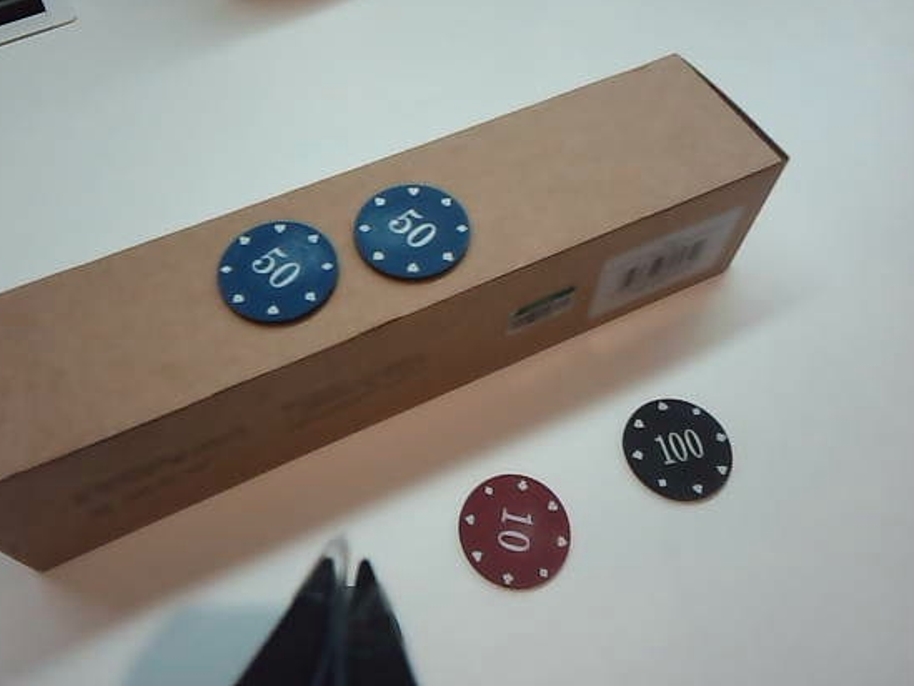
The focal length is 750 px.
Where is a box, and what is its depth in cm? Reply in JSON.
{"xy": [95, 398], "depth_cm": 22.1}
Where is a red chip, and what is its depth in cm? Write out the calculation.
Location: (513, 526)
Edges: (488, 480), (540, 582)
Apparent span = sqrt((540 - 488)**2 + (582 - 480)**2) = 114 px
True span ~ 3.8 cm
Distance = focal length * true span / apparent span = 750 * 3.8 / 114 = 25.0 cm
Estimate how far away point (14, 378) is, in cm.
22.4
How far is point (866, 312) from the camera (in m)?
0.311
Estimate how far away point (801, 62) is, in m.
0.389
